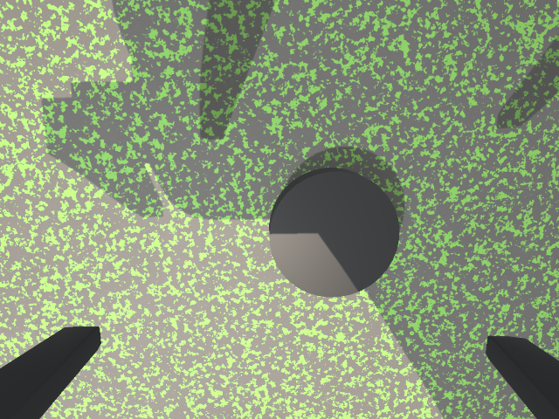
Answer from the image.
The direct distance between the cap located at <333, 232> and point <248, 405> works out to nine centimetres.
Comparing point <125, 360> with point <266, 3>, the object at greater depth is point <125, 360>.
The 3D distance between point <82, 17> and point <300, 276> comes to twelve centimetres.
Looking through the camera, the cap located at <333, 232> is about fifteen centimetres away.
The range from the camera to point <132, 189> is fifteen centimetres.
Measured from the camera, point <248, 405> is seventeen centimetres away.
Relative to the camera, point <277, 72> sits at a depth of fifteen centimetres.
